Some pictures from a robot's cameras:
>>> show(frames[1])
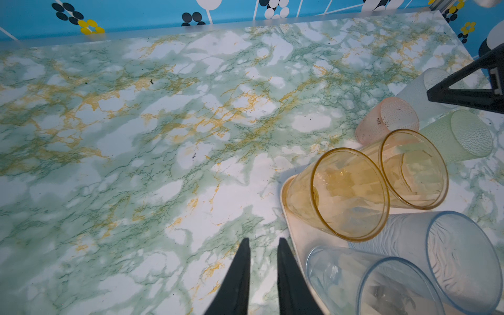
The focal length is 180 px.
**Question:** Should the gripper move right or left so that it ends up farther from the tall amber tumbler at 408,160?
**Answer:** left

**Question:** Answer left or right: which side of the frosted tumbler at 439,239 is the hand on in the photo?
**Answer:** left

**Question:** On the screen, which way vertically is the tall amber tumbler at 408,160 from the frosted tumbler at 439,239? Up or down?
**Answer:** up

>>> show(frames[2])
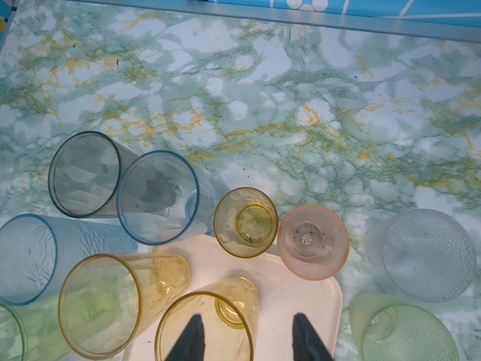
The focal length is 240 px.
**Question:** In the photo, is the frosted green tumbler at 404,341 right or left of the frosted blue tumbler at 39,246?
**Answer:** right

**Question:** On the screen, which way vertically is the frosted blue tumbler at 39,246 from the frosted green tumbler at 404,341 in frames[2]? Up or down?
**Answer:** up

